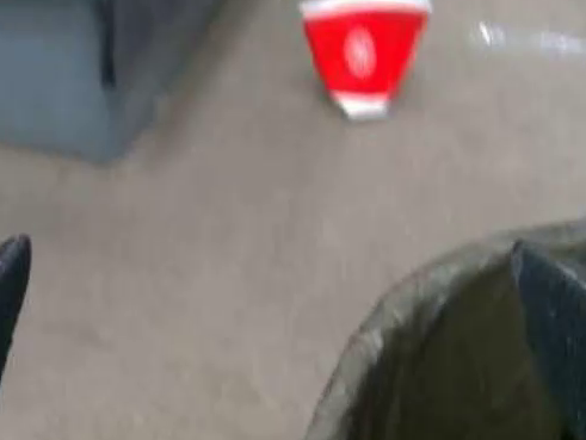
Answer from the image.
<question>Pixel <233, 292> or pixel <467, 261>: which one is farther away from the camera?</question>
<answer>pixel <233, 292></answer>
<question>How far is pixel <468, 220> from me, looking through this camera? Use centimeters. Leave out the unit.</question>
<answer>65.4</answer>
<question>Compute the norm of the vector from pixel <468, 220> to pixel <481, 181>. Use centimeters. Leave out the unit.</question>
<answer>5.8</answer>
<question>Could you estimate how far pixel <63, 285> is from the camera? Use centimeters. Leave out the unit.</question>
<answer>57.4</answer>
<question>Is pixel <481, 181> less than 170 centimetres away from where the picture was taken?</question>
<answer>yep</answer>
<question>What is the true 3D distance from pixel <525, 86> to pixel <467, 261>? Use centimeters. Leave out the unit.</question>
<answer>63.1</answer>
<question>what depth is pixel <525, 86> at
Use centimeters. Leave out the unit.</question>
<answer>81.7</answer>
